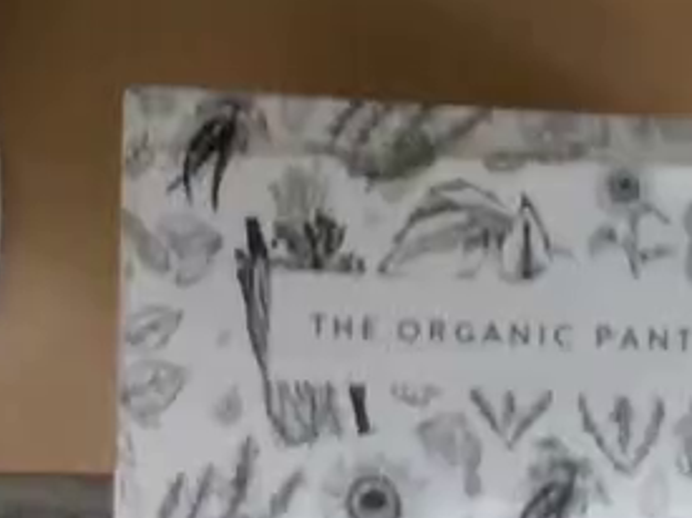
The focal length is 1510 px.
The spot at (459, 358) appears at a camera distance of 19.8 centimeters.
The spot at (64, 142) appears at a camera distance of 39.3 centimeters.
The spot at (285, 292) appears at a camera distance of 20.1 centimeters.
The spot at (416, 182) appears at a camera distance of 19.8 centimeters.
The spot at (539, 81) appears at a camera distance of 38.6 centimeters.
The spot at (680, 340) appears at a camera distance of 19.4 centimeters.
